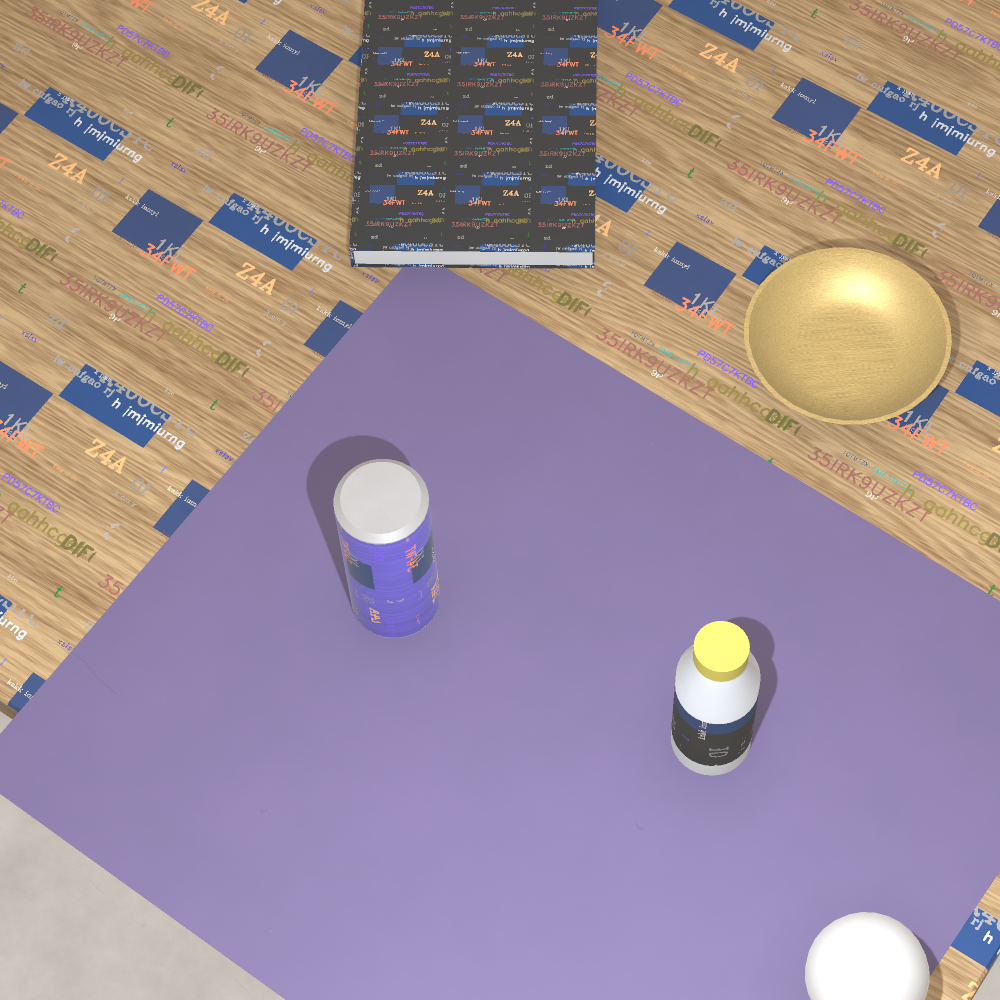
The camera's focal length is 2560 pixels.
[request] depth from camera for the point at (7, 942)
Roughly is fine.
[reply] Close to 2.2 metres.
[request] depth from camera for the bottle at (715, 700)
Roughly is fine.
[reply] Close to 1.4 metres.
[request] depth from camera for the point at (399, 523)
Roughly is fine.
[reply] Close to 1.4 metres.
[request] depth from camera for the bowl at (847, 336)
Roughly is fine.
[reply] Close to 1.6 metres.
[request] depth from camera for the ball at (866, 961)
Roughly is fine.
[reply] Close to 1.4 metres.
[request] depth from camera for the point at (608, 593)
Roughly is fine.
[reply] Close to 1.5 metres.
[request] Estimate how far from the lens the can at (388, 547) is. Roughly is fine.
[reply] Roughly 1.4 metres.
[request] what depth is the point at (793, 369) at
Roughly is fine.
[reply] Estimated at 1.6 metres.
